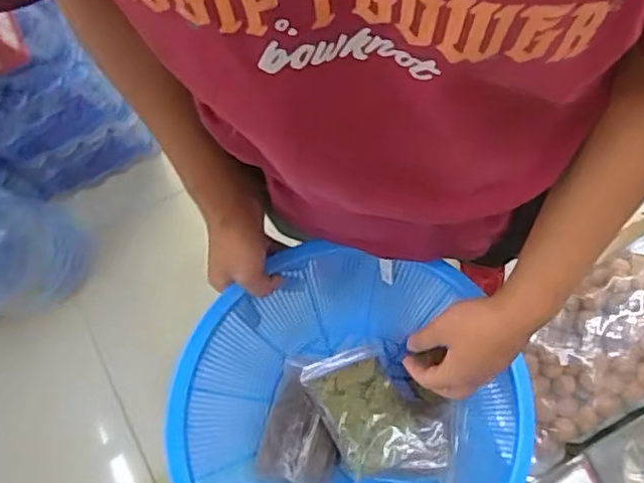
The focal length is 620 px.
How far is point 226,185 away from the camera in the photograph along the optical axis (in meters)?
0.612

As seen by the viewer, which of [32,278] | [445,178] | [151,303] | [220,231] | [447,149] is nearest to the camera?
[447,149]

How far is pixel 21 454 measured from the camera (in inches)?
83.27

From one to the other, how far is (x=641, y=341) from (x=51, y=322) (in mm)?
2017

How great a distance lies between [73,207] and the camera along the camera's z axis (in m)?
1.543

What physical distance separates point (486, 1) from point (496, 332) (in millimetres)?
342

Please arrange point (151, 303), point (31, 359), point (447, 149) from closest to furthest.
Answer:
point (447, 149)
point (151, 303)
point (31, 359)

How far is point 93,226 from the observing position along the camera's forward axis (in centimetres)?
154.4

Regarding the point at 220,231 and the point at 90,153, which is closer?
the point at 220,231

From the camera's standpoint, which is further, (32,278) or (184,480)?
(32,278)

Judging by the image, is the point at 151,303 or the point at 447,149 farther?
the point at 151,303

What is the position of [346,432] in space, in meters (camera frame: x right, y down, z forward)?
(0.029, 0.196, 0.658)

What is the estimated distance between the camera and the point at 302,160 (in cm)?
40.1

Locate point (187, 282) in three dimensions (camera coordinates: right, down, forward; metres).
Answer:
(-0.308, 0.093, 1.543)

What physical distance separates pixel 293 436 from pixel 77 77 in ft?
2.819

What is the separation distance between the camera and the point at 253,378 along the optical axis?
2.343 feet

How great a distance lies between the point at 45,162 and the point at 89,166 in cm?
10.0

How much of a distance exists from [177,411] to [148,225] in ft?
3.215

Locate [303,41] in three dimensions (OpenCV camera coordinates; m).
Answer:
(-0.007, -0.091, 0.284)

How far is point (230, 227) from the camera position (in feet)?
2.030

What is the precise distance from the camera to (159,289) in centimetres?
153.3

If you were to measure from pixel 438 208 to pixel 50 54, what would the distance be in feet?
3.161

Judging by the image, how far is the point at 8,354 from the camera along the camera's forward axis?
81.94 inches
